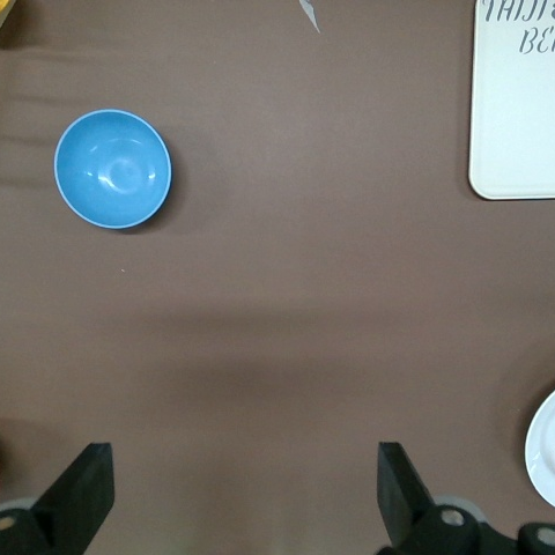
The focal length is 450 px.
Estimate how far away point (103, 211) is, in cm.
55.1
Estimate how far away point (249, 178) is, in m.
0.570
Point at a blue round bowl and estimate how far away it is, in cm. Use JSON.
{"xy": [111, 161], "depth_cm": 55.4}
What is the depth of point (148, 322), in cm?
59.6
